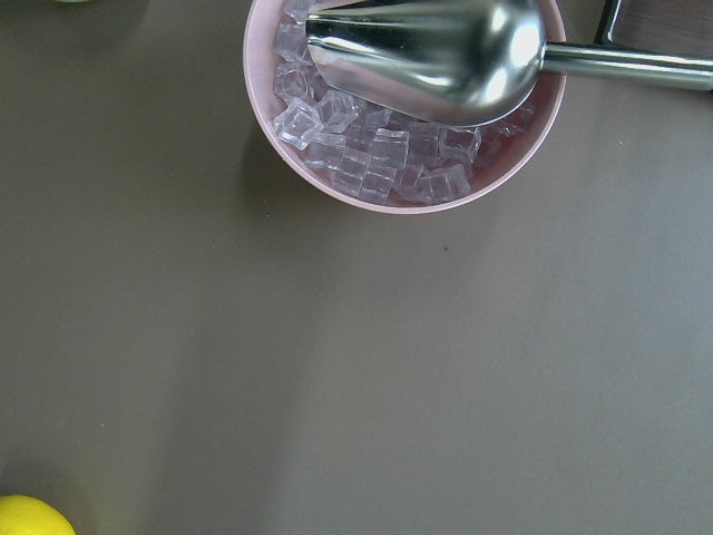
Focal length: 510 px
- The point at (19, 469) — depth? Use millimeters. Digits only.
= 383
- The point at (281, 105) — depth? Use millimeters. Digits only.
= 348
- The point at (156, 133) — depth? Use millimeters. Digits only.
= 405
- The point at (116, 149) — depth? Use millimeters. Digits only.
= 404
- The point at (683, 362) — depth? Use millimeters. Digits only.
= 393
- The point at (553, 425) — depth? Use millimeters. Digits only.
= 388
